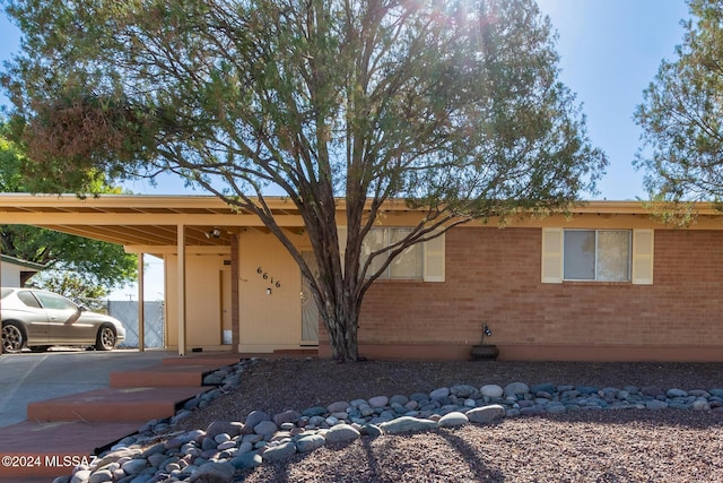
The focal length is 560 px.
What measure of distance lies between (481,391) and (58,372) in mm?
7545

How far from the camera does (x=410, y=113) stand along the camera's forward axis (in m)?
7.32

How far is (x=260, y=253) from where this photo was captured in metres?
12.5

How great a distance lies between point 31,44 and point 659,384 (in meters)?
9.40

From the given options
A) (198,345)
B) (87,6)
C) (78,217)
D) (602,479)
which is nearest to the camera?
(602,479)

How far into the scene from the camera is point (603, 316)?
10.6 m

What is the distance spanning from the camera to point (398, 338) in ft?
34.2

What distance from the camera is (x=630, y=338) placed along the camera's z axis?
10555mm

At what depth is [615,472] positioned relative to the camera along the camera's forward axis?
13.9 feet

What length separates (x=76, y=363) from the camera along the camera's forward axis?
1087 cm

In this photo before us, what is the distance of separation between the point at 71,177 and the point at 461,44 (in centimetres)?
525

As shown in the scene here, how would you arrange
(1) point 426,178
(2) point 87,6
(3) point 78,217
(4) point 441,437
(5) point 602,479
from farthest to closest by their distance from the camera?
(3) point 78,217 > (1) point 426,178 > (2) point 87,6 > (4) point 441,437 > (5) point 602,479

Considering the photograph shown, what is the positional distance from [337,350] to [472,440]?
378cm

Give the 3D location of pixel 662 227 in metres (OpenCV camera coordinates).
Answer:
(5.71, -0.26, 10.58)

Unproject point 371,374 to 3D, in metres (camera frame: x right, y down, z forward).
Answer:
(0.13, 1.85, 7.73)

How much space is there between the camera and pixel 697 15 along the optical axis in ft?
27.7

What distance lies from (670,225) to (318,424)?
7.98 m

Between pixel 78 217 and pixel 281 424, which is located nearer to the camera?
pixel 281 424

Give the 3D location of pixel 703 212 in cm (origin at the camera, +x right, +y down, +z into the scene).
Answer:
(602, -52, 982)

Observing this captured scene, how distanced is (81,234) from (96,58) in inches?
307

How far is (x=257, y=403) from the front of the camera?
22.4ft

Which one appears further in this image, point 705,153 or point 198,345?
point 198,345

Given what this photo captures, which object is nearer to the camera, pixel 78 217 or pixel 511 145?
pixel 511 145
